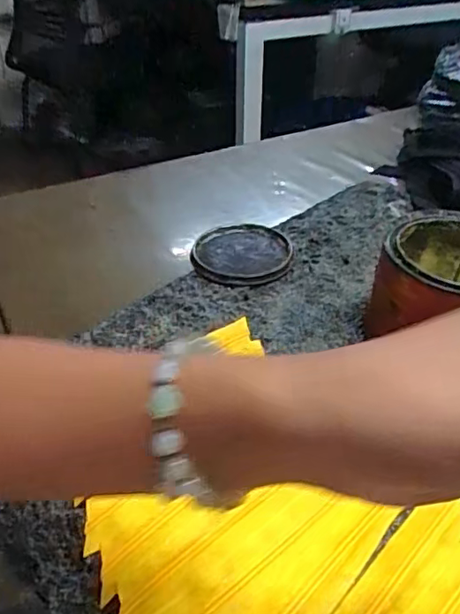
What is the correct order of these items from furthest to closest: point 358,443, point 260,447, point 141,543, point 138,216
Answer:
point 138,216 → point 141,543 → point 260,447 → point 358,443

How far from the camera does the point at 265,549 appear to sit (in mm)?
305

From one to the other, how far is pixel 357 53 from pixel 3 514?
71.46 inches

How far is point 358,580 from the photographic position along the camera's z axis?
0.294 meters

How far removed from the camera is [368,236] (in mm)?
576

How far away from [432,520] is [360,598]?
6.5 centimetres

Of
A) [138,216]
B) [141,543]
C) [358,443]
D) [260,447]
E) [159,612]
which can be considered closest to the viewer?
[358,443]

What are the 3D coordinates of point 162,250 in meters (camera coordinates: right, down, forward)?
(-0.080, -0.066, 0.667)

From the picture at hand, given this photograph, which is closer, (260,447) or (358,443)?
(358,443)

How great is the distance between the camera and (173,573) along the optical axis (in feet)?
0.967

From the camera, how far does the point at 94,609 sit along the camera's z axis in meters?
0.289

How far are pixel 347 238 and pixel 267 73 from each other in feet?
4.412

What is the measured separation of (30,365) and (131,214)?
0.431 metres

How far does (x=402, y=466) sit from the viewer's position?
144mm

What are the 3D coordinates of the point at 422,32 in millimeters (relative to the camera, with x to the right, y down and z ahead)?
(589, -840, 1757)

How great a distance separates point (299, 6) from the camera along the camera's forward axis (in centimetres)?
143.3

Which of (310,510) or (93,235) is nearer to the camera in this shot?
(310,510)

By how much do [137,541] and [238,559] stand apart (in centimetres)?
5.7

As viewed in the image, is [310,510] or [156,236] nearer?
[310,510]

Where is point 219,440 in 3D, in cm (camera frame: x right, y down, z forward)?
(-0.3, 4.2, 17.8)

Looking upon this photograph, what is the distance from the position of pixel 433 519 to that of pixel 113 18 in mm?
2220

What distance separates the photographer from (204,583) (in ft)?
0.958

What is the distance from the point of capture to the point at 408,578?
29.3 centimetres
